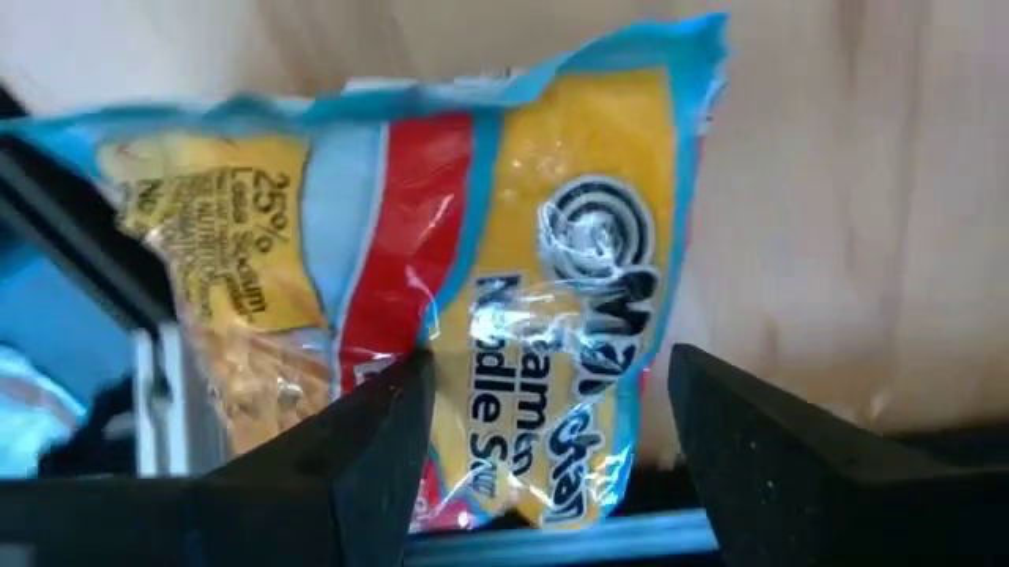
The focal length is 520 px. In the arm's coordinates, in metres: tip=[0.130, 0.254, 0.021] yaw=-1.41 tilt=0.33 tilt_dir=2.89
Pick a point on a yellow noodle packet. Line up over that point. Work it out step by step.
Yellow noodle packet: at (472, 300)
Where the gripper would land: (553, 371)
Offset right in the image ≈ -0.015 m
Offset up in the image ≈ 0.025 m
Image right, in the arm's axes = (cos(yaw), sin(yaw)) = (cos(-1.41), sin(-1.41)) = (0.160, -0.987)
Image up, in the arm's axes = (-sin(yaw), cos(yaw)) = (0.987, 0.160)
Move = offset right × image right + offset up × image up = -0.015 × (0.160, -0.987) + 0.025 × (0.987, 0.160) = (0.022, 0.019) m
New position = tip + move = (0.130, 0.254) + (0.022, 0.019) = (0.152, 0.273) m
Length of the move = √(0.022² + 0.019²) = 0.029 m
Already lined up (within 0.02 m)? 0.029 ≥ 0.02, so no
